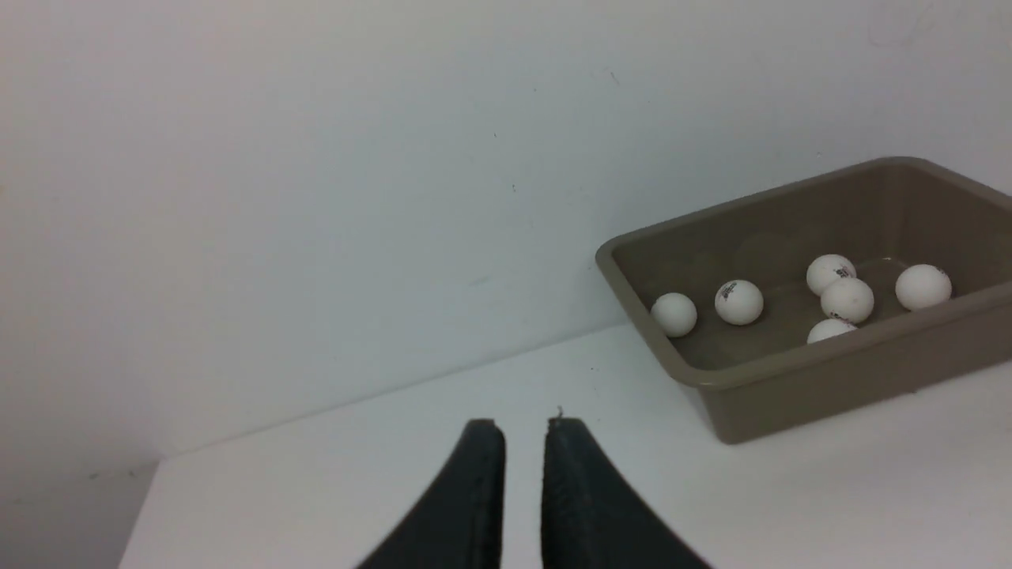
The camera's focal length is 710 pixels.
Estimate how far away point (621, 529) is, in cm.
8.2
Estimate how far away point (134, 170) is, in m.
0.539
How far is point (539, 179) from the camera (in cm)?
60.1
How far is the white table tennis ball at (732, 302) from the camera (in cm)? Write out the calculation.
Physical span ≈ 3.9 cm
Opposite edges: (715, 302), (763, 302)
Span in the image = 763 - 715 = 48 px
Distance from the camera = focal length * physical span / span in the image = 710 * 3.9 / 48 = 57.7 cm
